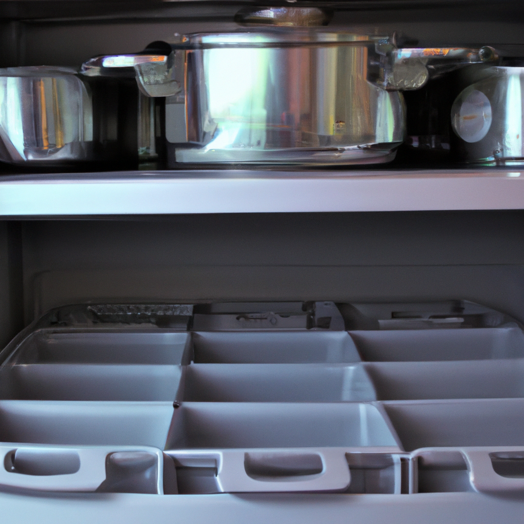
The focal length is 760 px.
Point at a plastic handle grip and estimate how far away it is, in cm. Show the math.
Location: (282, 482)
Edges: (217, 475), (349, 473)
Apparent span = √((349 - 217)² + (475 - 473)²) = 132 px
True span ≈ 11.1 cm
Distance from the camera = focal length · true span / apparent span = 760 · 11.1 / 132 = 63.9 cm
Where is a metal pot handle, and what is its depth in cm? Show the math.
Location: (424, 64)
Edges: (371, 80), (495, 51)
Apparent span = √((495 - 371)² + (80 - 51)²) = 127 px
True span ≈ 12.0 cm
Distance from the camera = focal length · true span / apparent span = 760 · 12.0 / 127 = 71.8 cm
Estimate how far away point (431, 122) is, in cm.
92.9
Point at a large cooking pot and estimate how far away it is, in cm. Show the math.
Location: (283, 94)
Edges: (85, 72), (494, 57)
Apparent span = √((494 - 85)² + (72 - 57)²) = 409 px
True span ≈ 38.9 cm
Distance from the camera = focal length · true span / apparent span = 760 · 38.9 / 409 = 72.3 cm
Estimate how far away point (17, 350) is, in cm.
86.7
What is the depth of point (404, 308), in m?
0.990
